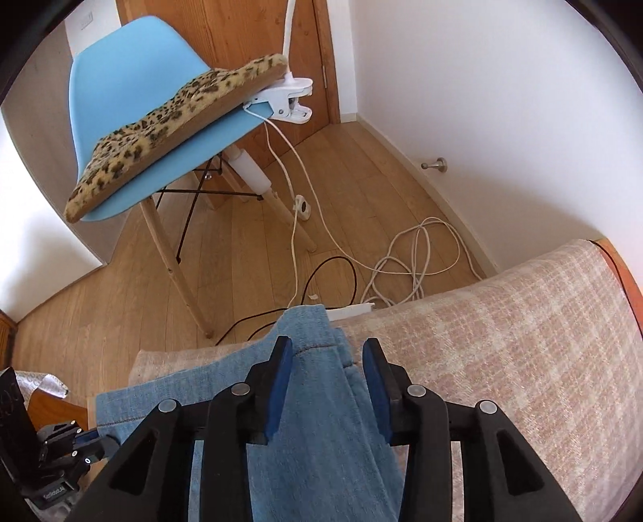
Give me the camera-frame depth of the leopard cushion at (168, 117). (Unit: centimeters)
Approximately 21.5 cm.
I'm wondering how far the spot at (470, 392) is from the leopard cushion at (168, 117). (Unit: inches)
Approximately 16.0 in.
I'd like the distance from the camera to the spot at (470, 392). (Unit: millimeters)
Approximately 124 mm.
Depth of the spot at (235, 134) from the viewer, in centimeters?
Approximately 28.4 cm.
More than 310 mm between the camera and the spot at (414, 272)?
Yes.
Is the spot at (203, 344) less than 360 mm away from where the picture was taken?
No.
